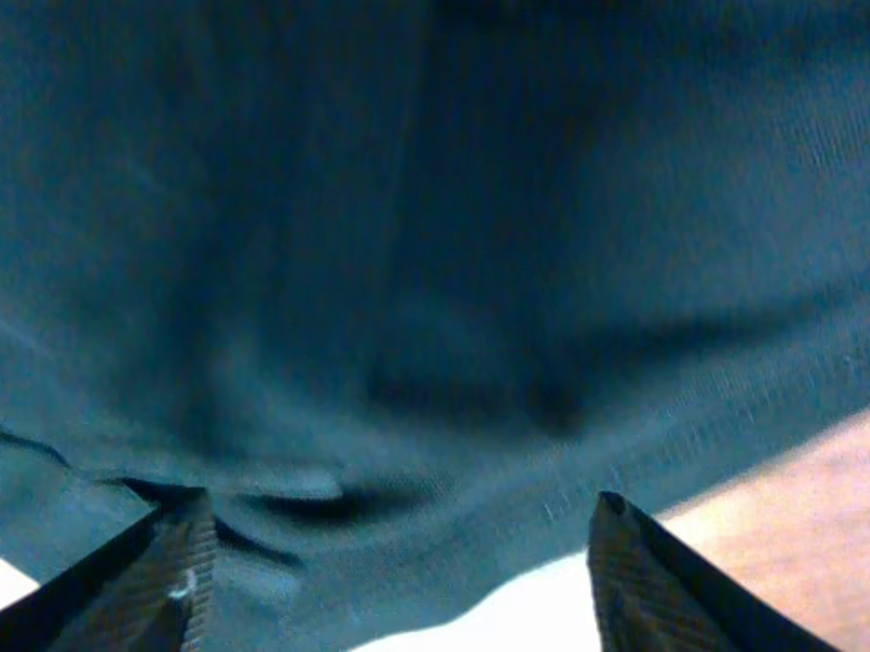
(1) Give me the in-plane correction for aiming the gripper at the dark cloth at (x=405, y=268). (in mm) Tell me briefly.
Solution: 0mm to the right and 35mm up, then it's aligned.
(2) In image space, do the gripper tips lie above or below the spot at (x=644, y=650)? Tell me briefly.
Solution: The gripper tips appear above the spot at (x=644, y=650) in the image.
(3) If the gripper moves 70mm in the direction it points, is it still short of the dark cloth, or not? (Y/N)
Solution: N.
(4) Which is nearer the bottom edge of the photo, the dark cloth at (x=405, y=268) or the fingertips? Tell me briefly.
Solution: The fingertips are closer to the bottom edge than the dark cloth at (x=405, y=268).
